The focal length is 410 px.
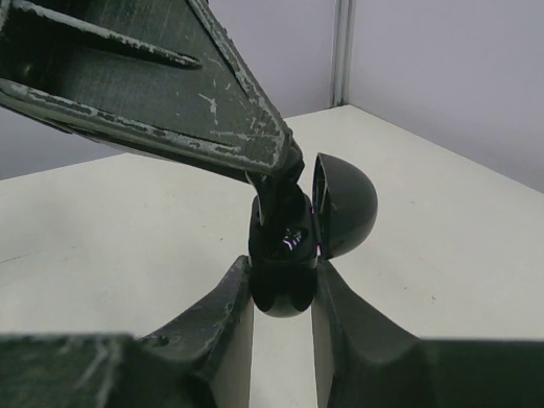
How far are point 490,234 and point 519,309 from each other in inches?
4.81

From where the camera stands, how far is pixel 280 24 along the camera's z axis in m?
0.78

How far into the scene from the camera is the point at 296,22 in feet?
2.61

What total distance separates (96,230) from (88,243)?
0.084 feet

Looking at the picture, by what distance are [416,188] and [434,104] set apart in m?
0.22

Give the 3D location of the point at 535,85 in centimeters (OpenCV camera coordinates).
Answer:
(36.2, -16.4, 54.5)

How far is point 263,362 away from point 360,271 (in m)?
0.15

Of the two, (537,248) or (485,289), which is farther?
(537,248)

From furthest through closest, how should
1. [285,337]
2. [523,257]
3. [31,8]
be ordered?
[523,257] > [285,337] > [31,8]

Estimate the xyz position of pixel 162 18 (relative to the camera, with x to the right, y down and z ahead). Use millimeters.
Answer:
(-30, -50, 113)

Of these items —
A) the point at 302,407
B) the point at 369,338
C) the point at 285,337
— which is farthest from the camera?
the point at 285,337

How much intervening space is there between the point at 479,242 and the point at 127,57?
0.45 metres

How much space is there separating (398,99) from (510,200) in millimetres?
318

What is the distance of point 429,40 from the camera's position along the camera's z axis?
0.68 metres

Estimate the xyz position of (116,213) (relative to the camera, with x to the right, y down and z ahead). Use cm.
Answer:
(-19.5, 1.2, 51.6)

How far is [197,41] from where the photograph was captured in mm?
112

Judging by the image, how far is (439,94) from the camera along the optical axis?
688 mm

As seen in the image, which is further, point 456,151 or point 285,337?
point 456,151

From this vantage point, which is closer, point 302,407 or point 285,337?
point 302,407

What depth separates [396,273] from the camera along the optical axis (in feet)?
1.36

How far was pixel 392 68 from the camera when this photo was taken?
765mm

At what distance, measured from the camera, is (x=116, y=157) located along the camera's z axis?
652 millimetres

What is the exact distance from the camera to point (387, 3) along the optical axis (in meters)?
0.73
